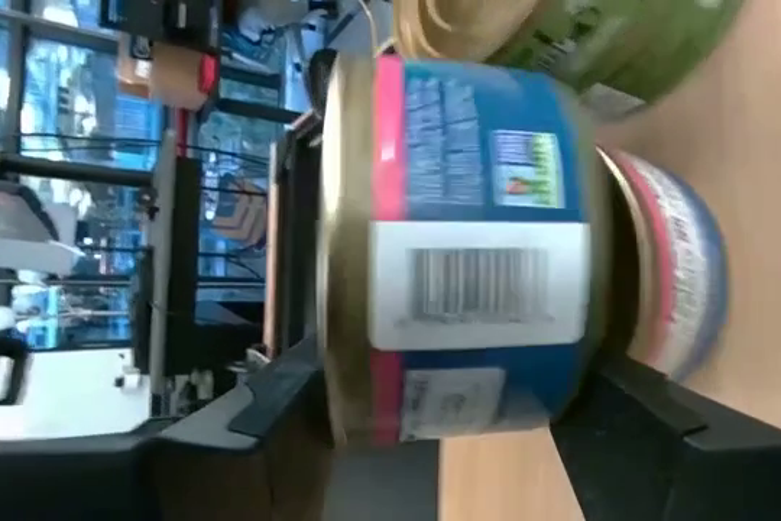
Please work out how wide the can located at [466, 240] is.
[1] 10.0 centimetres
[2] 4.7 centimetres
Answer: [2]
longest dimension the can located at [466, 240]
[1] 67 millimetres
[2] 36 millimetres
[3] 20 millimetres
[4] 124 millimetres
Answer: [1]
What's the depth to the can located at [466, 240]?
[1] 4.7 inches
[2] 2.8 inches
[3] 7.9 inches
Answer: [2]
